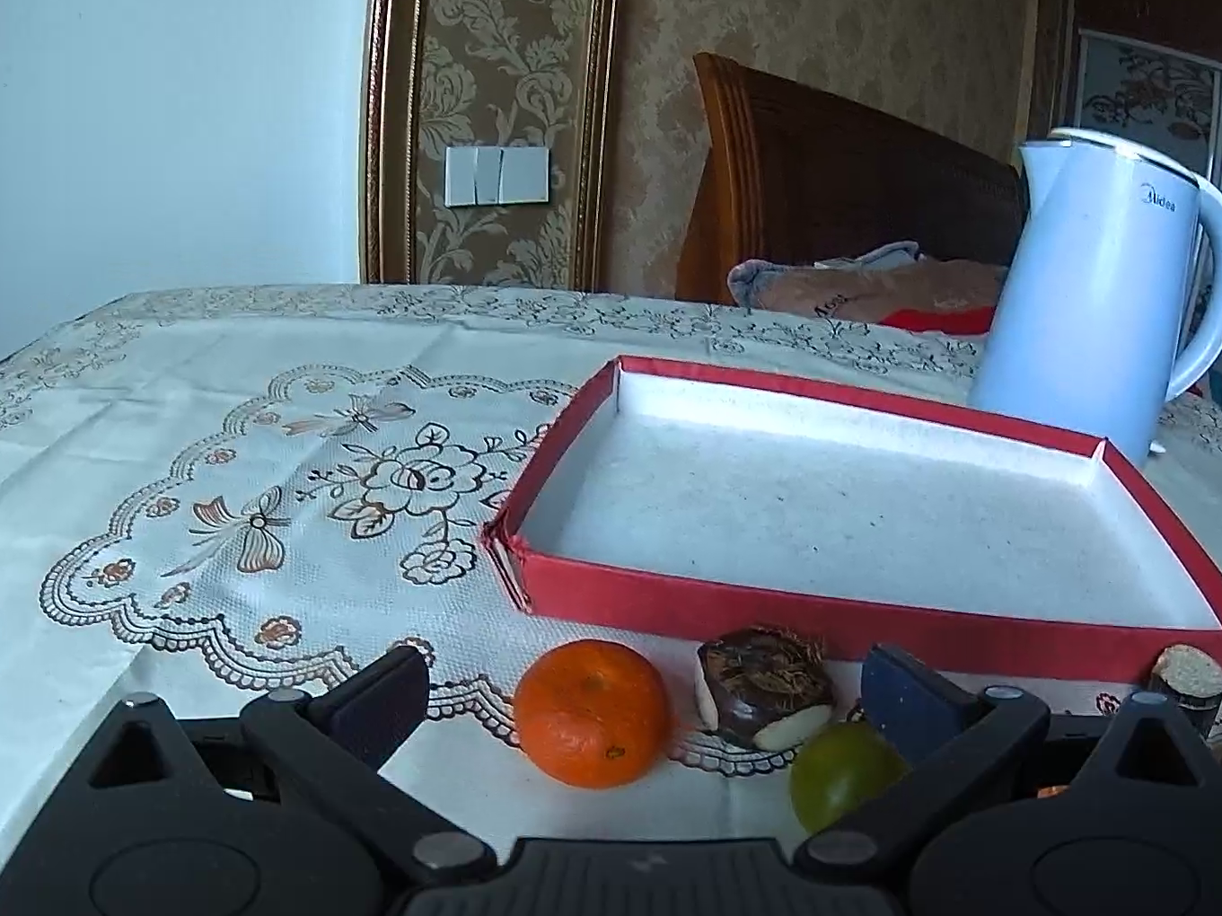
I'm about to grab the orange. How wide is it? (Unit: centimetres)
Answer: 4.2
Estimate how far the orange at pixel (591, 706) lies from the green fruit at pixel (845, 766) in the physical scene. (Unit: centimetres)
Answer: 6.8
